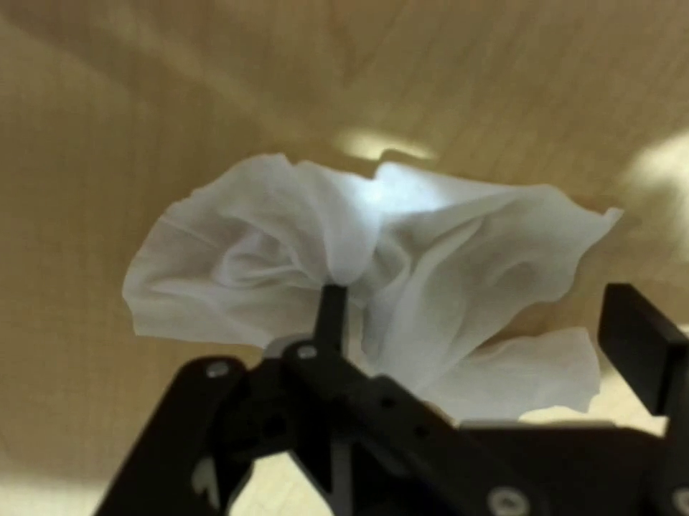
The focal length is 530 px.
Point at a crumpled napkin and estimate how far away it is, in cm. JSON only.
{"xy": [421, 287], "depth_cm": 15.8}
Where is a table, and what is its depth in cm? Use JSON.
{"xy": [26, 236], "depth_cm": 16.0}
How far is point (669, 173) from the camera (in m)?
0.149
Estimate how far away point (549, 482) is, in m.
0.084
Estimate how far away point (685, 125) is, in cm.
14.0
